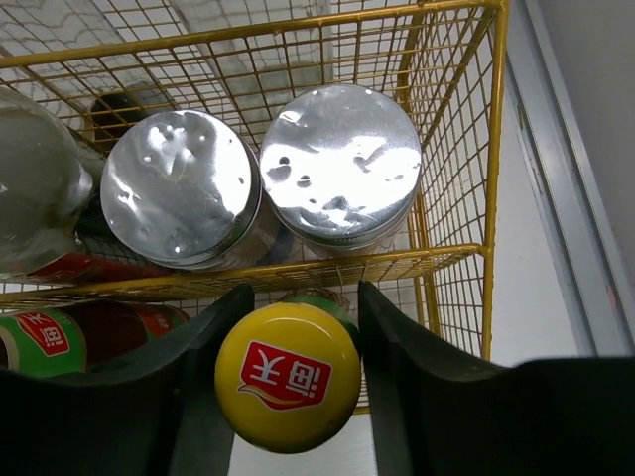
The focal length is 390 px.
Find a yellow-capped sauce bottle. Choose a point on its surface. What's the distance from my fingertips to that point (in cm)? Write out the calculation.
Where the fingertips would meet: pixel (305, 291), depth ≈ 14.9 cm
Yellow-capped sauce bottle: pixel (288, 389), depth ≈ 8.8 cm
Ahead = object depth − fingertip depth = 8.8 − 14.9 = -6.1 cm
Right of the fingertips ≈ -0.2 cm
Down from the fingertips ≈ 1.4 cm
Straight-line distance = √(ahead² + right² + down²) = √((-6.1)² + (-0.2)² + 1.4²) = 6.3 cm
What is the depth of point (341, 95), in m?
0.142
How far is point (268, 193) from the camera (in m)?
0.137
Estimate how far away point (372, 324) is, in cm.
10.9
